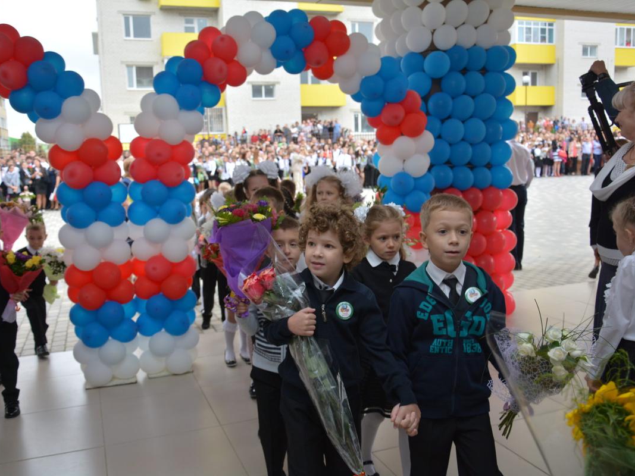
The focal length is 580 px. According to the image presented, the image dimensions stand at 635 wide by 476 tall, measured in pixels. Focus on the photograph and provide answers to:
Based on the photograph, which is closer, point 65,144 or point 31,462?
point 31,462

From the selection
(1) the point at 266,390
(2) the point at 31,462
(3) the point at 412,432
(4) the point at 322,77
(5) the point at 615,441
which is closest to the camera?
(5) the point at 615,441

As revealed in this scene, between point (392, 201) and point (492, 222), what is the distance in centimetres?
113

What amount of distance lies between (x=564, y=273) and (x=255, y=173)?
18.3 ft

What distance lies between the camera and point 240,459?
360cm

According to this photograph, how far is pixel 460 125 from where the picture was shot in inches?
232

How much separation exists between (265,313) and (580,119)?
128 ft

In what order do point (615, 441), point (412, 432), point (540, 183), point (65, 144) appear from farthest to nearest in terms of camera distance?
1. point (540, 183)
2. point (65, 144)
3. point (412, 432)
4. point (615, 441)

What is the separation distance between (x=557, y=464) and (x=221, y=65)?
409 cm

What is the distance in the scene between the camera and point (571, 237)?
462 inches

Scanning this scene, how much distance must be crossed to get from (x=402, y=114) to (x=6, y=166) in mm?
18996

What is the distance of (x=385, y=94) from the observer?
5.52m

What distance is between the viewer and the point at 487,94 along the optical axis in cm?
597

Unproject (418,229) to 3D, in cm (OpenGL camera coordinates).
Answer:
(104, 9, -598)

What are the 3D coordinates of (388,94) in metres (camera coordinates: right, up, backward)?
(0.67, 1.36, -5.51)

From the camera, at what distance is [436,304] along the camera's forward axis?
236 cm

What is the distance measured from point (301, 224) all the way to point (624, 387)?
1.58 m

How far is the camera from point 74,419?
4.23 metres

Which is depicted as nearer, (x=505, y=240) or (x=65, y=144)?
(x=65, y=144)

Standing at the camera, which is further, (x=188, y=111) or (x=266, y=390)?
(x=188, y=111)

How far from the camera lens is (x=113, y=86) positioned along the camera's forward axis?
2783cm

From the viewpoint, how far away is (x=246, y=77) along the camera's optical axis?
510 cm

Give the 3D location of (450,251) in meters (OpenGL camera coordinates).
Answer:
(0.54, -0.05, -2.36)
